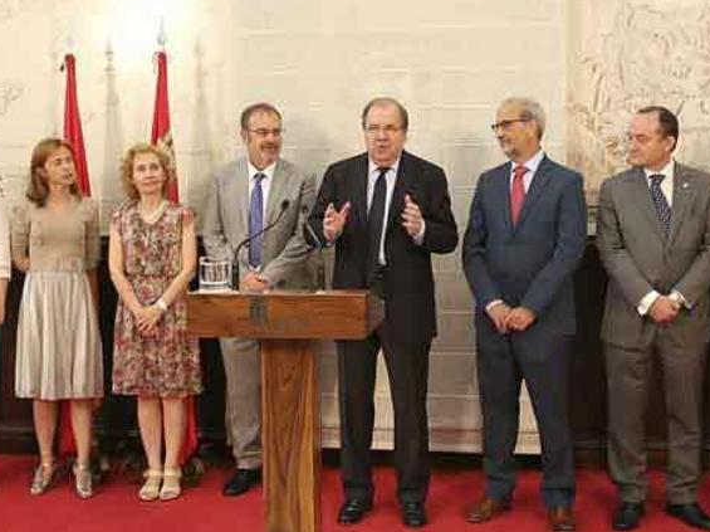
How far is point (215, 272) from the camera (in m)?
2.807
